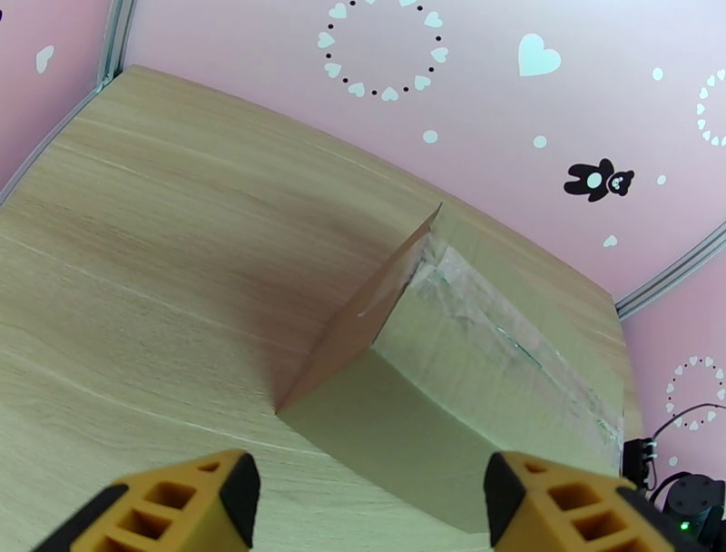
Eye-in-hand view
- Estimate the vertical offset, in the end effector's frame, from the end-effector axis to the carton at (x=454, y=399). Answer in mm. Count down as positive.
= 48
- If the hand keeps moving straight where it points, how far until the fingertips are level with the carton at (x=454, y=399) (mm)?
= 73
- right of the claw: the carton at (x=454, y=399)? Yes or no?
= yes
